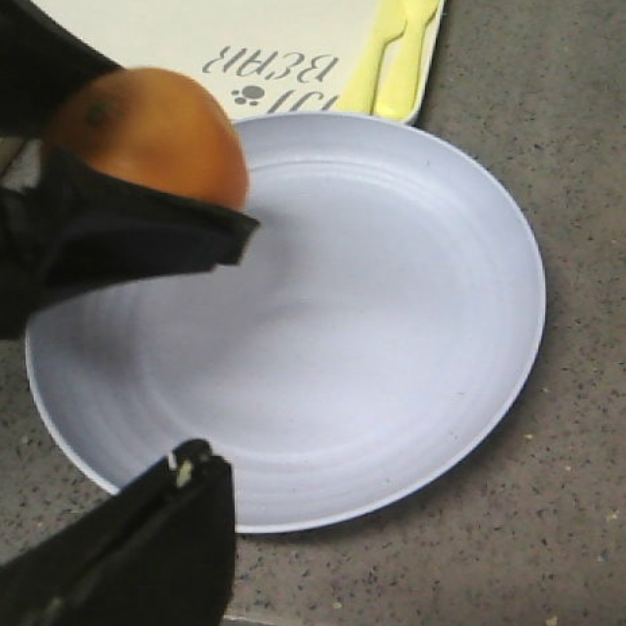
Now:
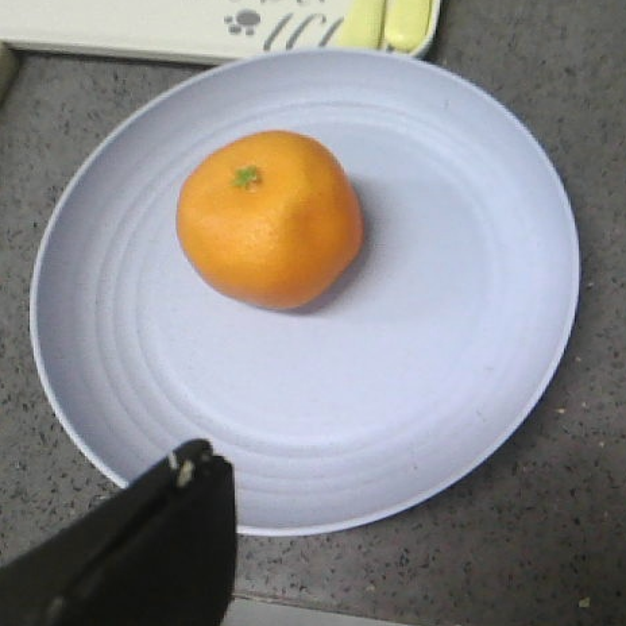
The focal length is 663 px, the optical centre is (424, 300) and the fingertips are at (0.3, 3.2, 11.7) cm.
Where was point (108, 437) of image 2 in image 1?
[88, 443]
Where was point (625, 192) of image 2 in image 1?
[587, 247]
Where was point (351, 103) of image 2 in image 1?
[342, 161]
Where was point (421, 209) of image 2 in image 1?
[402, 252]
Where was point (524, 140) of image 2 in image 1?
[499, 196]
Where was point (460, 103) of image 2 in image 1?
[441, 163]
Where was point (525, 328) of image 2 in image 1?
[495, 356]
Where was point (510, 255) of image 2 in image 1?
[483, 294]
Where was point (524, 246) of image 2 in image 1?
[495, 286]
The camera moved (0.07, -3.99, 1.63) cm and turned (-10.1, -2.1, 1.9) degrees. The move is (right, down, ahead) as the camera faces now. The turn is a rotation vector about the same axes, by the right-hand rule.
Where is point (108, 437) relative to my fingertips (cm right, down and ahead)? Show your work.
Match in image 1: (88, 443)
Lens distortion: small
With the camera's turn undone = (88, 443) rotated by (10.1, 2.1, -1.9) degrees = (128, 333)
Parallax in y = 333 - 437 = -104 px
Pixels from centre = 333 - 300 = 33 px
Depth = (focal length * move down - pixels from centre * move ahead) / parallax = (663 * (-3.99) - 33 * 1.63) / (-104) = (-2645.37 - 53.79) / (-104) = -2699.16 / (-104) = 26.0 cm
Right of the camera = (x - centre x) * depth / focal length = (108 - 424) * 26.0 / 663 = -12.4 cm
Down from the camera = (y - centre y) * depth / focal length = (437 - 300) * 26.0 / 663 = 5.4 cm
Offset = (right, down, depth) - fingertips = (-12.4, 5.4, 26.0) - (0.3, 3.2, 11.7) = (-12.7, 2.2, 14.3) cm
Is that point where the fingertips would close? no
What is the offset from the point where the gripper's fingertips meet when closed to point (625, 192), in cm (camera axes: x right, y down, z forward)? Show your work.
Match in image 1: (587, 247)
Lens distortion: small
With the camera's turn undone = (587, 247) rotated by (10.1, 2.1, -1.9) degrees = (615, 119)
Parallax in y = 119 - 192 = -73 px
Pixels from centre = 119 - 300 = -181 px
Depth = (focal length * move down - pixels from centre * move ahead) / parallax = (663 * (-3.99) - (-181) * 1.63) / (-73) = (-2645.37 - (-295.03)) / (-73) = -2350.34 / (-73) = 32.2 cm
Right of the camera = (x - centre x) * depth / focal length = (625 - 424) * 32.2 / 663 = 9.8 cm
Down from the camera = (y - centre y) * depth / focal length = (192 - 300) * 32.2 / 663 = -5.2 cm
Offset = (right, down, depth) - fingertips = (9.8, -5.2, 32.2) - (0.3, 3.2, 11.7) = (9.5, -8.4, 20.5) cm
Is that point where the fingertips would close? no
